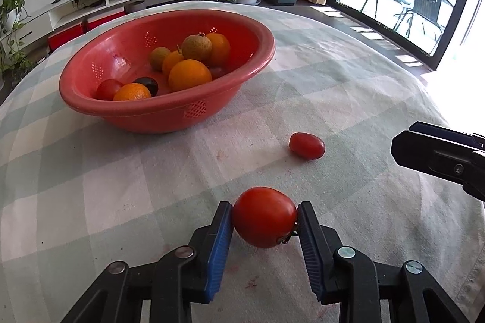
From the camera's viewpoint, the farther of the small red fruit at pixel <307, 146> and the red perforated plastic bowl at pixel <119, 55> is the red perforated plastic bowl.
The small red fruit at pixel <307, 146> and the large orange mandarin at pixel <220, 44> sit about 0.134 m from each other.
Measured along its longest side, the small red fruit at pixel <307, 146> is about 0.028 m.
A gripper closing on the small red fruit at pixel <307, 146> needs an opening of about 0.019 m.
